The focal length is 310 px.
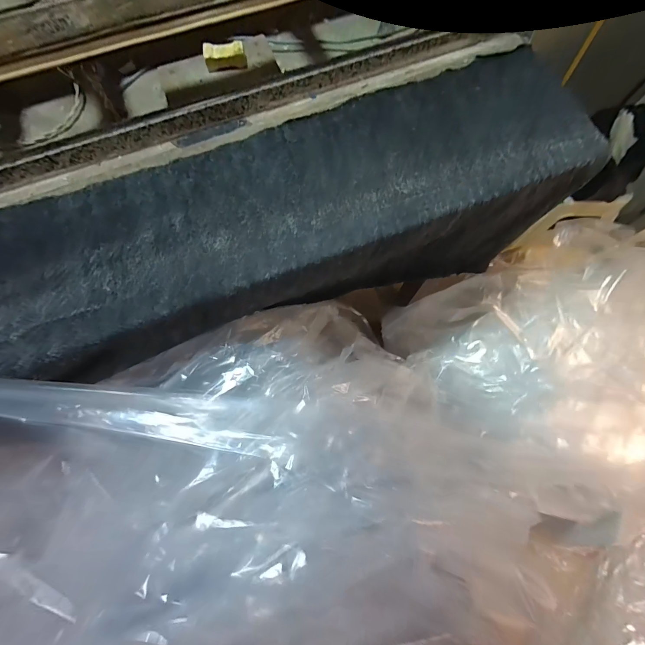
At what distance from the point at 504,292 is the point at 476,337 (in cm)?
11.3

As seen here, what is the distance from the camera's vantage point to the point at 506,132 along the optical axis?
382 millimetres

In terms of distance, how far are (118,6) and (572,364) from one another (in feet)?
2.882

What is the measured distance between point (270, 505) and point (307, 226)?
0.309m

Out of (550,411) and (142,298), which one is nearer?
(142,298)

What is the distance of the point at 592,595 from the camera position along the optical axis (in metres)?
0.834

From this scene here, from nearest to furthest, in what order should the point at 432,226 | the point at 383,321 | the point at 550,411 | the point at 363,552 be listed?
the point at 363,552, the point at 432,226, the point at 550,411, the point at 383,321

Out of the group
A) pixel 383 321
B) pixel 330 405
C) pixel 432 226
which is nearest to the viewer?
pixel 432 226

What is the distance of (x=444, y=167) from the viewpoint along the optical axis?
0.373 metres

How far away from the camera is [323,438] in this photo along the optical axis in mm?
380

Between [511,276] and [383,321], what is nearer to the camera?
[511,276]

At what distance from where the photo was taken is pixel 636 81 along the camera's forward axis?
3.103 feet

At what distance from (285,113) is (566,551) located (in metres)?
1.303

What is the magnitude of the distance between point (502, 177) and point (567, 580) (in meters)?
1.102

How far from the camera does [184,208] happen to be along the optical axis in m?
0.364

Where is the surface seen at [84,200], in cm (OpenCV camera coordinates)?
(-27.9, -14.3, 36.5)

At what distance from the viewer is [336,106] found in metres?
0.401

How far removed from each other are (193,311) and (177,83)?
296 mm

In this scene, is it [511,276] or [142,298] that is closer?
[142,298]

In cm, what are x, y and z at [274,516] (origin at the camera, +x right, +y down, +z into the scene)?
(-5.1, 20.3, 32.6)

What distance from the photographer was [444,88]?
1.310 ft

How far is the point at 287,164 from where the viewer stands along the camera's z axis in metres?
0.375

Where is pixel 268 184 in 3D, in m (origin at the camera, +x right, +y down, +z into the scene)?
(-0.065, -0.164, 0.370)
